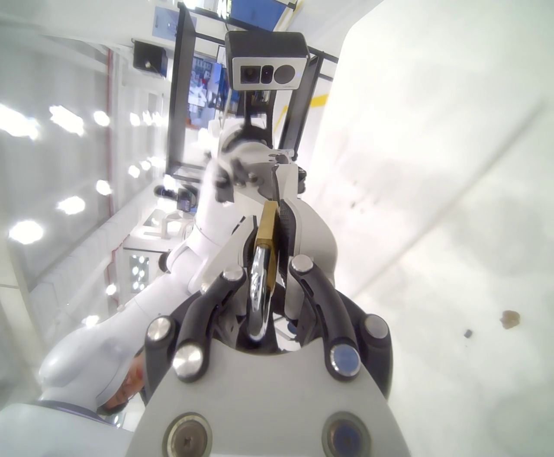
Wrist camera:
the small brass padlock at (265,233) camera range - 10.3 cm
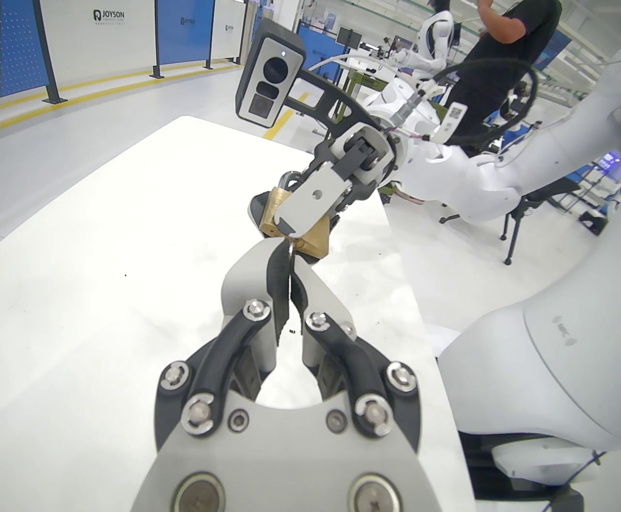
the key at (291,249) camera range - 12.7 cm
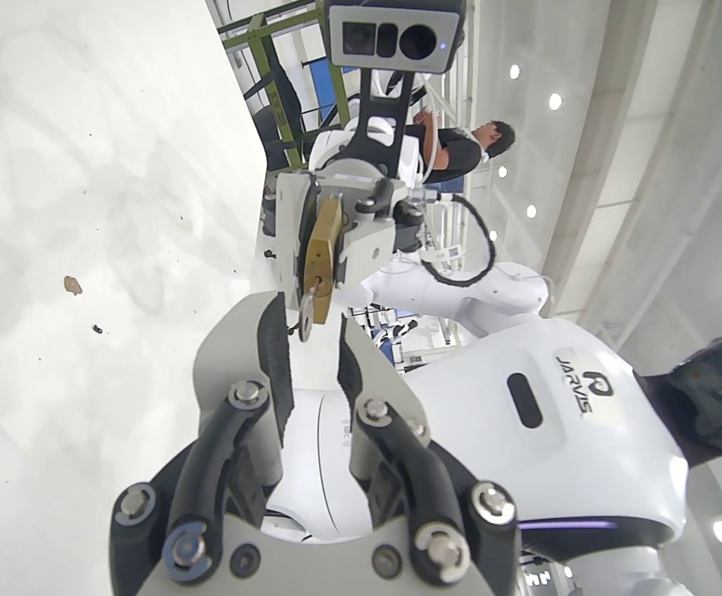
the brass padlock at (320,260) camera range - 13.2 cm
